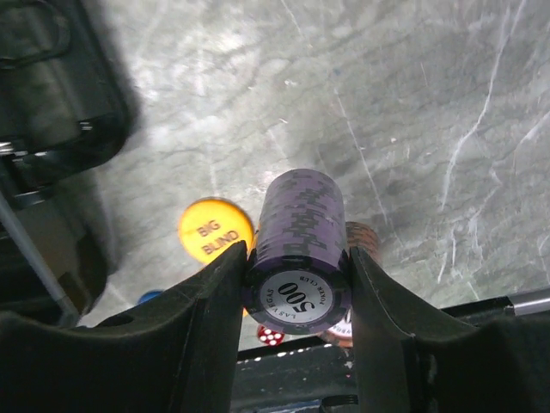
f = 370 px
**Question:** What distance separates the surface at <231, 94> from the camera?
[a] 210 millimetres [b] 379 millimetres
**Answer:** a

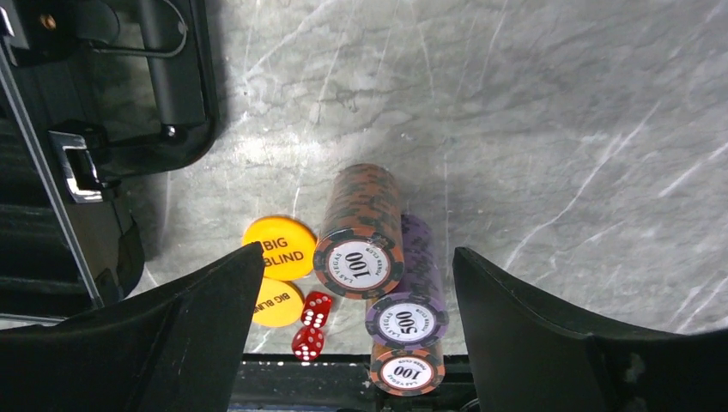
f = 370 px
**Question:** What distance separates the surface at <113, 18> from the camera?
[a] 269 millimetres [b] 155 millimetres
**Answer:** b

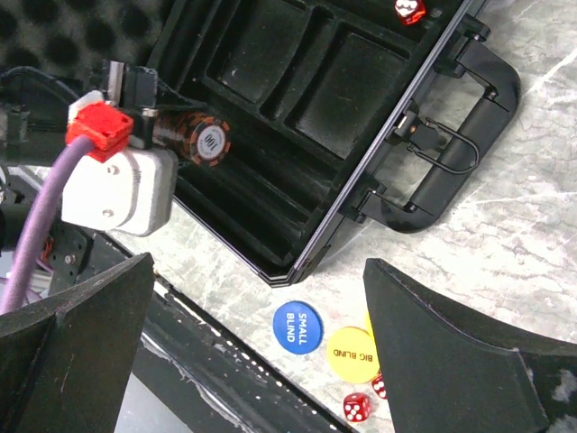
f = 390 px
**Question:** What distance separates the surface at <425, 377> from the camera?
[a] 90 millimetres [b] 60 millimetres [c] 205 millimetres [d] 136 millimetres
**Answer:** a

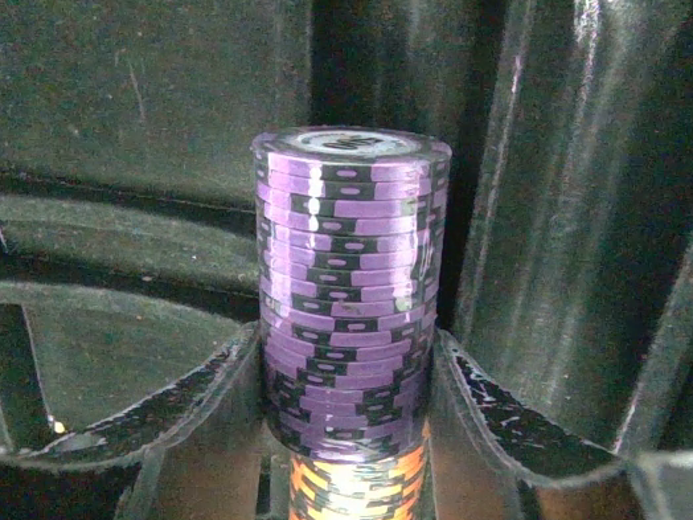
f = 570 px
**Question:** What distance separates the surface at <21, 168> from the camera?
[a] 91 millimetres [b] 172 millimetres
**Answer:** b

